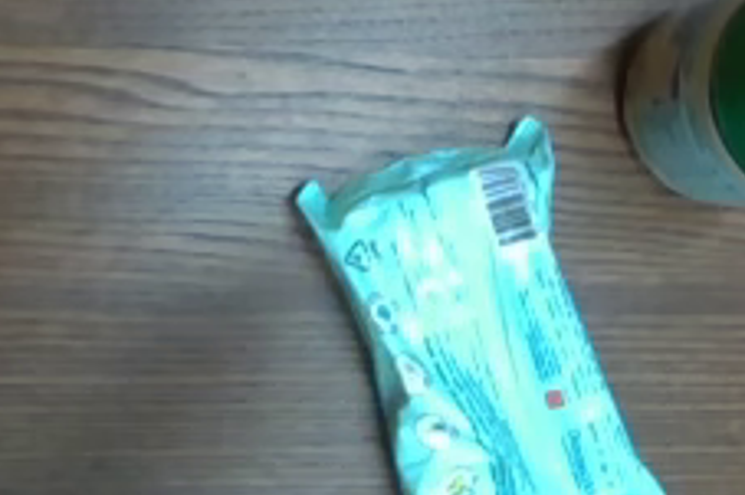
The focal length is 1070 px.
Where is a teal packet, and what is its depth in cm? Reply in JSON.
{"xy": [523, 473], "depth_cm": 30.9}
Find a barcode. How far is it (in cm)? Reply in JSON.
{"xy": [500, 178], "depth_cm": 32.1}
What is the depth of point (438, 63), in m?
0.342
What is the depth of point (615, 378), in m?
0.346
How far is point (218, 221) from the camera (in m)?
0.326
